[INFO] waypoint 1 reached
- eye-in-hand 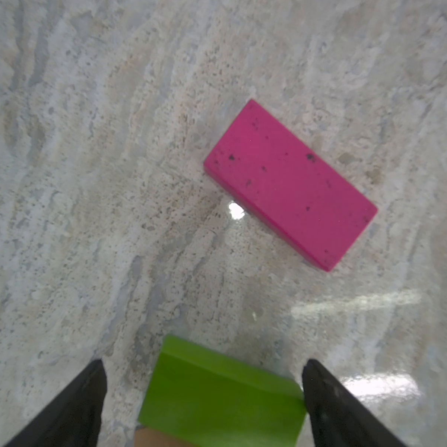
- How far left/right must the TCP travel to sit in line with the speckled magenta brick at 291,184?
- 31 millimetres right
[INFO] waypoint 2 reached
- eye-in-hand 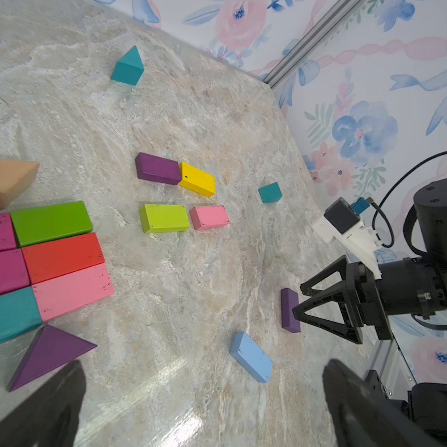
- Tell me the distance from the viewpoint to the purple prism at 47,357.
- about 174 millimetres
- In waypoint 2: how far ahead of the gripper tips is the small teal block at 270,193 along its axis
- about 402 millimetres
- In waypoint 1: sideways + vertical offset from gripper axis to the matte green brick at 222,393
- 6 millimetres right, 3 millimetres down
